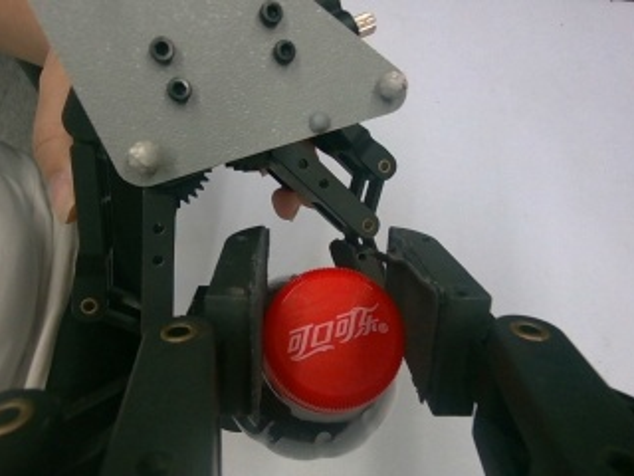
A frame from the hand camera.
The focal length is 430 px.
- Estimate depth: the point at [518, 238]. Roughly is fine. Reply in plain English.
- The point at [518, 238] lies at roughly 33 cm from the camera.
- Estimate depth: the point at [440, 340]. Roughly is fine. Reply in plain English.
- The point at [440, 340] lies at roughly 8 cm from the camera.
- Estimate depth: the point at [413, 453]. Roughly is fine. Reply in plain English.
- The point at [413, 453] lies at roughly 27 cm from the camera.
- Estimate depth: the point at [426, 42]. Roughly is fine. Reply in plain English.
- The point at [426, 42] lies at roughly 40 cm from the camera.
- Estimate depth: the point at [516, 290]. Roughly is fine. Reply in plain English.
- The point at [516, 290] lies at roughly 32 cm from the camera.
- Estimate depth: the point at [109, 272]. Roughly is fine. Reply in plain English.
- The point at [109, 272] lies at roughly 13 cm from the camera.
